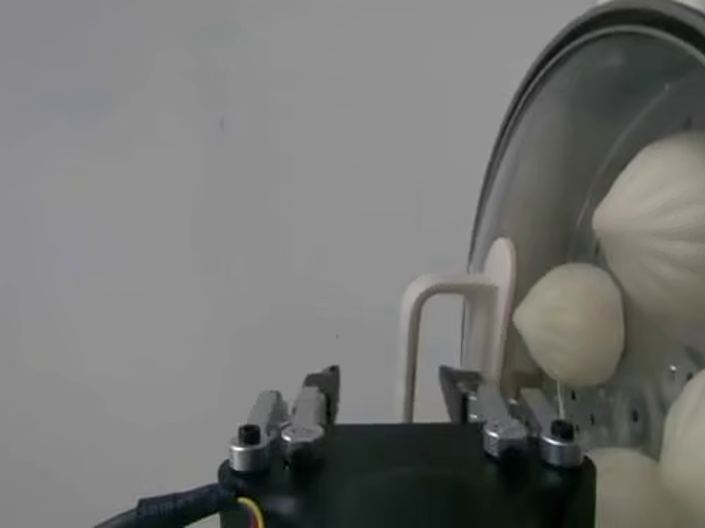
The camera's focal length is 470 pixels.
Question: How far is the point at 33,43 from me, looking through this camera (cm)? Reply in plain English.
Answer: The point at 33,43 sits 54.3 cm from the camera.

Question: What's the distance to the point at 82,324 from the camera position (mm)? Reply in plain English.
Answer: The depth of the point at 82,324 is 574 mm.

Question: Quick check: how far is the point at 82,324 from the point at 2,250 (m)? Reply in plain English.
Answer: Measured point to point, the point at 82,324 and the point at 2,250 are 0.133 m apart.

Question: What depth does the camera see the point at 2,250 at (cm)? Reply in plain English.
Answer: Measured from the camera, the point at 2,250 is 57.7 cm away.

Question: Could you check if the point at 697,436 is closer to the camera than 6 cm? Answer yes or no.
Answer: no

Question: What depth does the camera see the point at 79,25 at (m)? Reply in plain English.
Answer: The depth of the point at 79,25 is 0.534 m.

